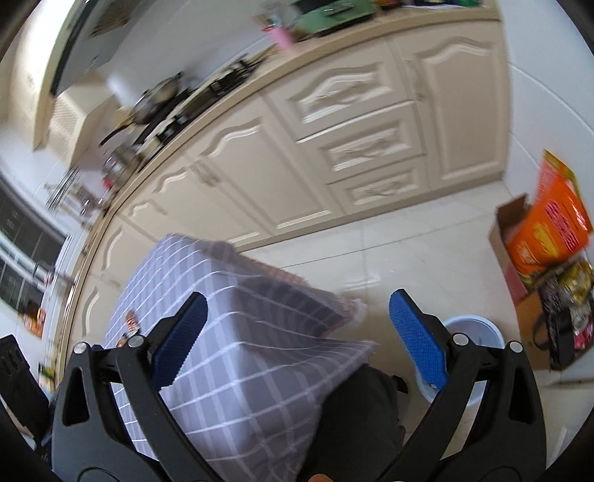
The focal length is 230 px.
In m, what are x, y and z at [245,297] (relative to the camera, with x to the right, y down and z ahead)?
(-0.064, 0.082, 0.262)

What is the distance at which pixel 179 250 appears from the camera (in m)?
0.378

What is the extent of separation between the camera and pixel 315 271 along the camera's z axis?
3.493ft

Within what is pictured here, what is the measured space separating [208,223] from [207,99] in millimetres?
630

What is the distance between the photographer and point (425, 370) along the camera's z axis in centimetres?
6.7

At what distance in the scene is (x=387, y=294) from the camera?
2.726ft

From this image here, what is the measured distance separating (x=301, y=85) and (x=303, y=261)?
804 millimetres

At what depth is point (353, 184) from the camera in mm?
872

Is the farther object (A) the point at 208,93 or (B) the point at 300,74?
(A) the point at 208,93

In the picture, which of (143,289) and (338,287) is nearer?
(143,289)

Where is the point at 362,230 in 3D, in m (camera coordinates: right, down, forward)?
(0.299, 0.006, 1.045)

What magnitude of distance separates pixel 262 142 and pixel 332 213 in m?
0.467

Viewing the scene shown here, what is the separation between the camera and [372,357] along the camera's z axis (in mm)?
720

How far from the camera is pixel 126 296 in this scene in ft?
1.414

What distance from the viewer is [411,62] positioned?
0.452 metres

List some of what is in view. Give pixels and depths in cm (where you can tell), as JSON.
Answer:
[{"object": "cream tiled floor", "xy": [408, 241], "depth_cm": 89.6}, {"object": "orange printed bag", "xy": [550, 226]}, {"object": "open brown cardboard box", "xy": [503, 227]}]

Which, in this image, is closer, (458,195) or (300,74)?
(300,74)

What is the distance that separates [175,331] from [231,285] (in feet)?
0.643
